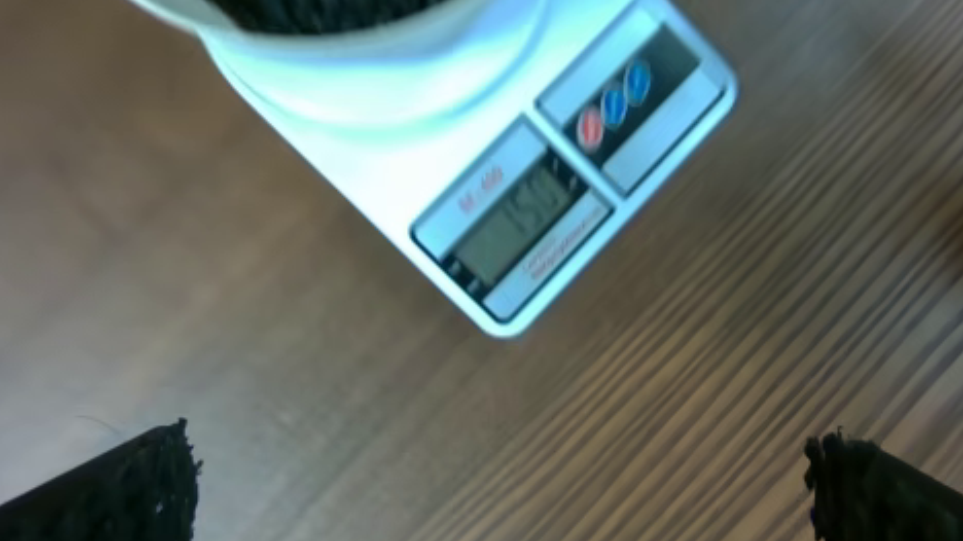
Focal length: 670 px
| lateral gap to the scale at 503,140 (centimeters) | 0.7 to the left |
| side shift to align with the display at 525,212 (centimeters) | 0.2 to the right |
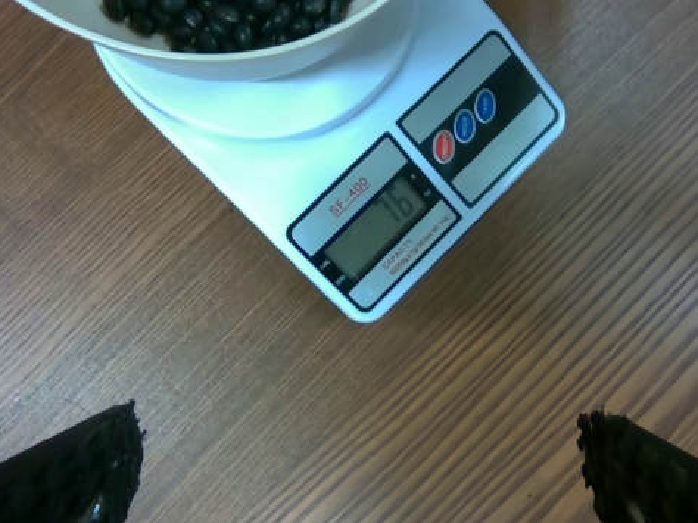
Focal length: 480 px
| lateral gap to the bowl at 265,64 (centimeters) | 3.2 to the left |
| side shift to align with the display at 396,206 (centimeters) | 1.1 to the right |
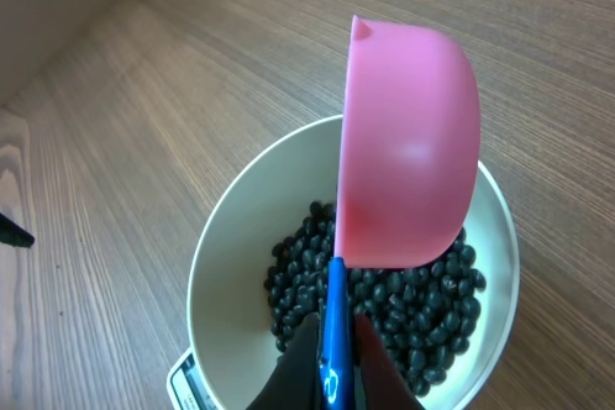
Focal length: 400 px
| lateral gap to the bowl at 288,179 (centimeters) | 3.2 to the left |
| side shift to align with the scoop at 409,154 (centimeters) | 1.7 to the right |
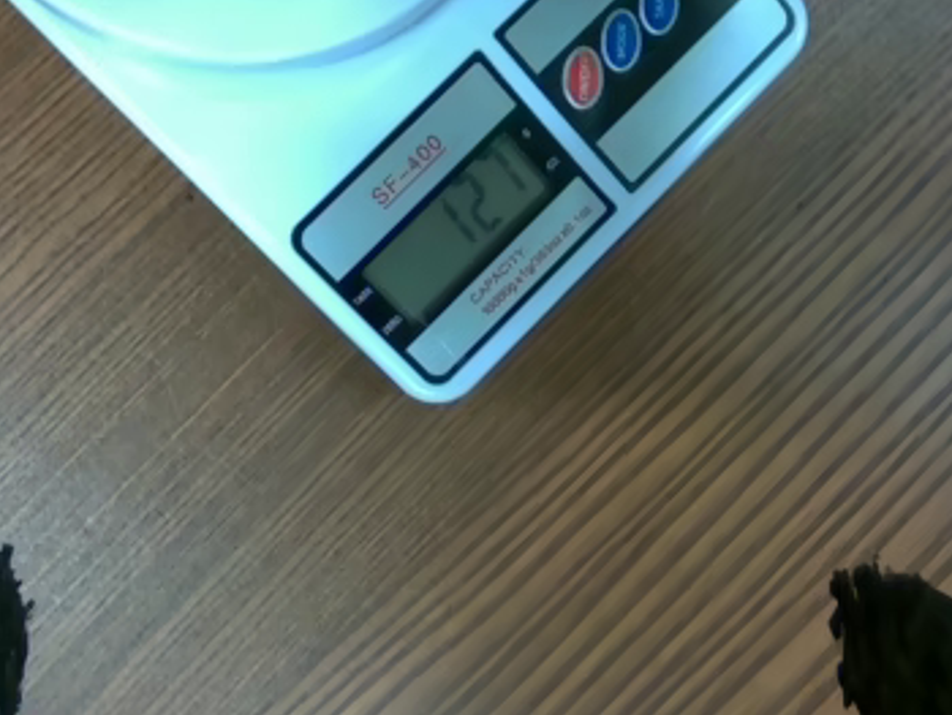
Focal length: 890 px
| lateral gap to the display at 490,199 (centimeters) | 1.0 to the right |
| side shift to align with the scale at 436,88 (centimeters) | 0.4 to the left |
